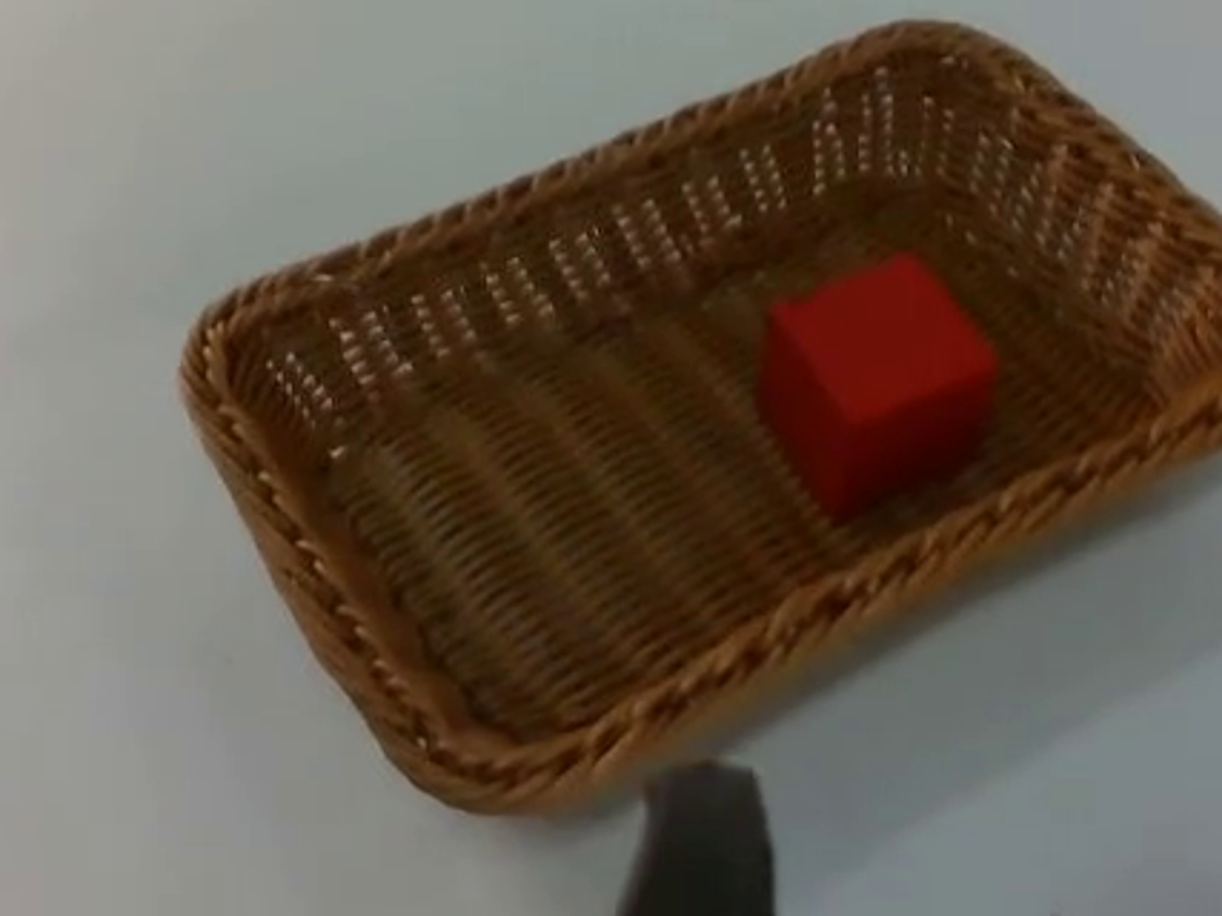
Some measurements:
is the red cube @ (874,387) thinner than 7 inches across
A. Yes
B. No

A.

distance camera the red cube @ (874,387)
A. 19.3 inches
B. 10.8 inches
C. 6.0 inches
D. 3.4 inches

A.

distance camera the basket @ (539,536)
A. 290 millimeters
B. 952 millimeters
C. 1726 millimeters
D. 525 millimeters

D.

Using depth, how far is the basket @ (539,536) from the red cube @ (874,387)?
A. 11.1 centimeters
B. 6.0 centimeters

A.

